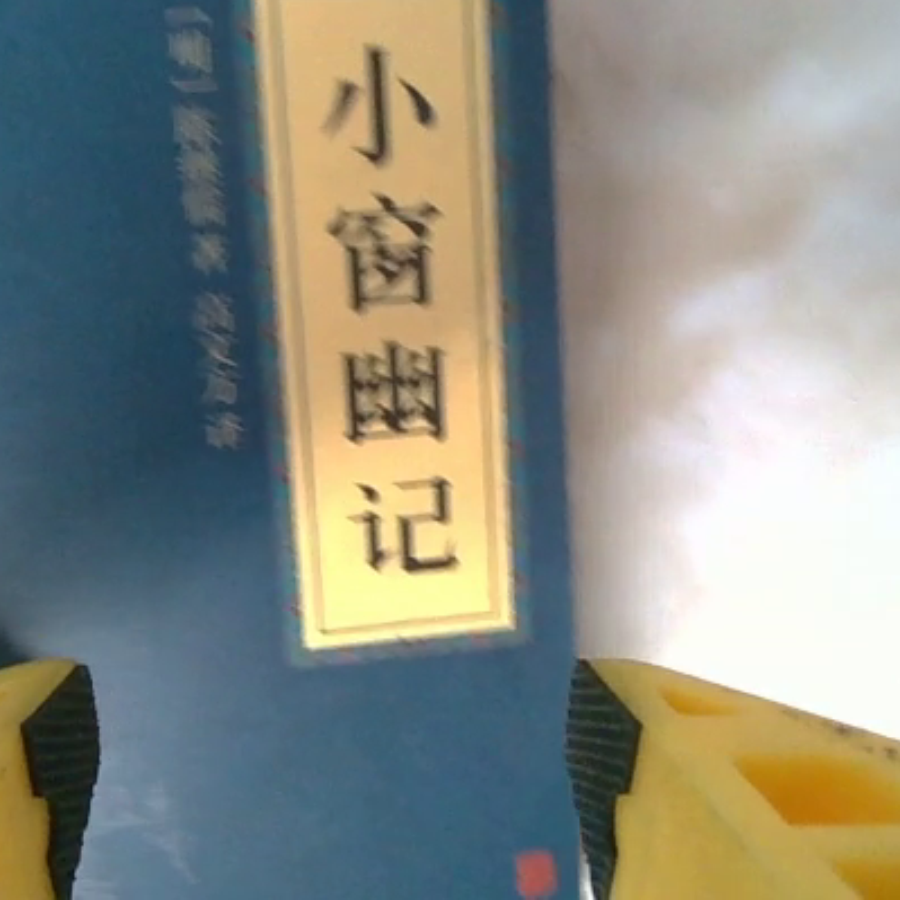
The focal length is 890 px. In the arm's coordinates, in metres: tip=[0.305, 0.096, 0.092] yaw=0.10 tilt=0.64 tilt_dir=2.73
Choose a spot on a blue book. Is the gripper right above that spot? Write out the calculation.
Blue book: at (57, 382)
Going straight down, the gripper lands at: (460, 598)
Gap right in the picture ≈ -0.041 m
Gap up in the picture ≈ 0.031 m
Picture right, in the arm's axes = (cos(yaw), sin(yaw)) = (cos(0.10), sin(0.10)) = (0.995, 0.100)
Picture up, in the arm's axes = (-sin(yaw), cos(yaw)) = (-0.100, 0.995)
Move = gap right × picture right + gap up × picture up = -0.041 × (0.995, 0.100) + 0.031 × (-0.100, 0.995) = (-0.044, 0.027) m
Target = tip + move = (0.305, 0.096) + (-0.044, 0.027) = (0.261, 0.123) m
Distance to move = √((-0.044)² + 0.027²) = 0.052 m
Lined up (within 0.02 m)? 0.052 ≥ 0.02, so no
